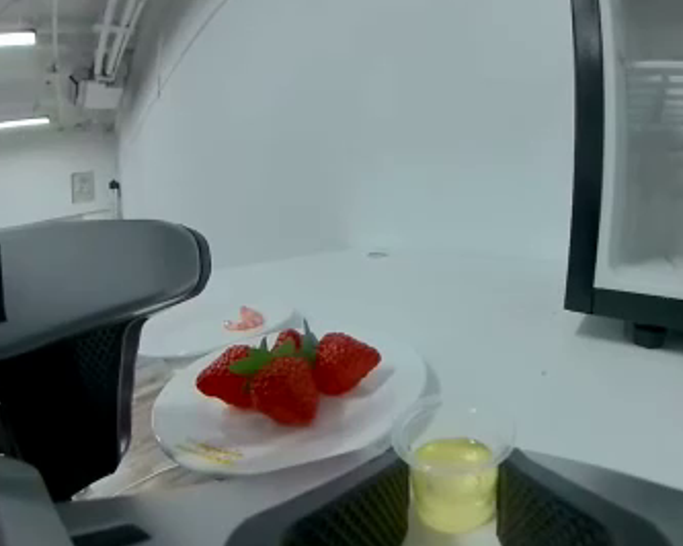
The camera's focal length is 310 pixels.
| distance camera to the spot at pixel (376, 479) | 7.9 cm |
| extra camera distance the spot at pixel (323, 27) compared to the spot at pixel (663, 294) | 82.1 cm |
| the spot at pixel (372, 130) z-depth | 83.2 cm |
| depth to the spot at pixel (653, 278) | 14.5 cm |
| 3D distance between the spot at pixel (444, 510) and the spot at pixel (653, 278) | 21.2 cm |
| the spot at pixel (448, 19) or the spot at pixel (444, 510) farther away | The spot at pixel (448, 19) |
